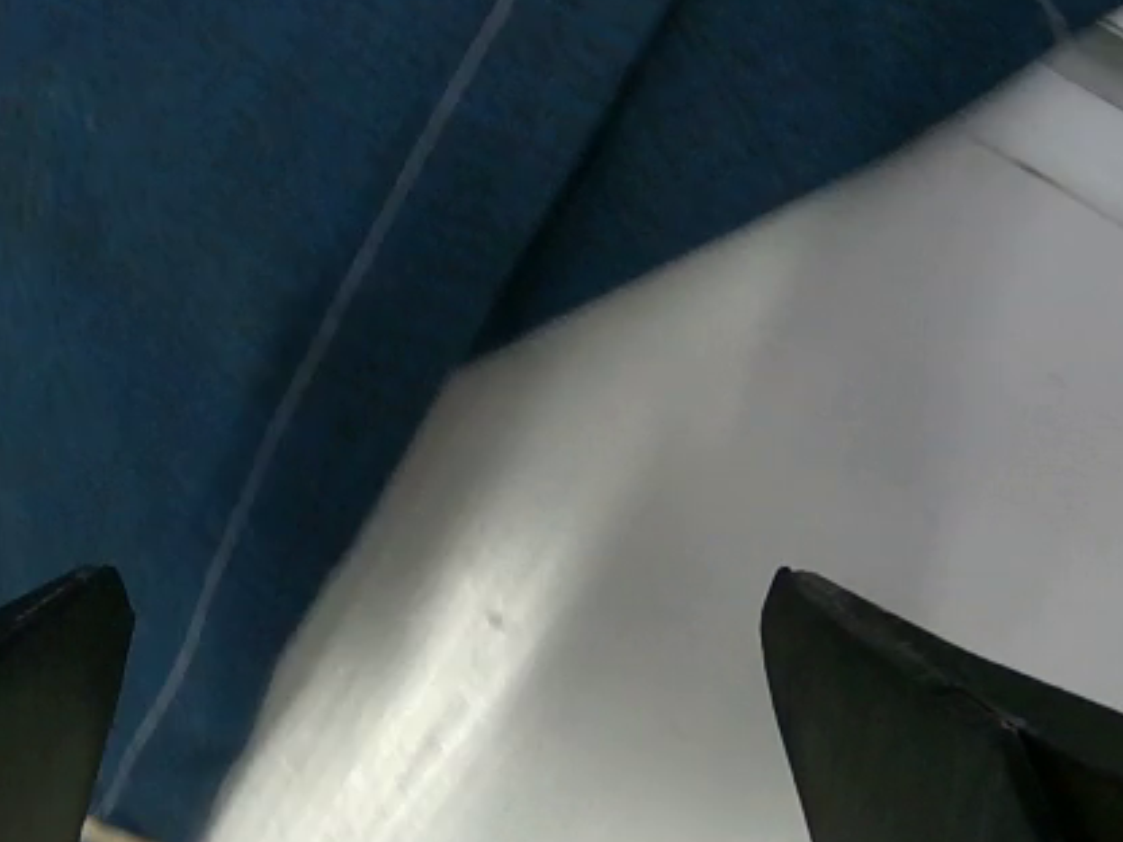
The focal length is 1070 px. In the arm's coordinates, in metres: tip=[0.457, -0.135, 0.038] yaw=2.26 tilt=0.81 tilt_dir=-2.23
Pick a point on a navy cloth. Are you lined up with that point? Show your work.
Navy cloth: pixel (71, 152)
Where the gripper would land, going straight down: (493, 548)
Offset right in the picture ≈ -0.075 m
Offset up in the picture ≈ 0.071 m
Picture right, in the arm's axes = (cos(yaw), sin(yaw)) = (cos(2.26), sin(2.26)) = (-0.636, 0.772)
Picture up, in the arm's axes = (-sin(yaw), cos(yaw)) = (-0.772, -0.636)
Move = offset right × picture right + offset up × picture up = -0.075 × (-0.636, 0.772) + 0.071 × (-0.772, -0.636) = (-0.007, -0.103) m
New position = tip + move = (0.457, -0.135) + (-0.007, -0.103) = (0.450, -0.238) m
Length of the move = √((-0.007)² + (-0.103)²) = 0.103 m
Lined up (within 0.02 m)? 0.103 ≥ 0.02, so no
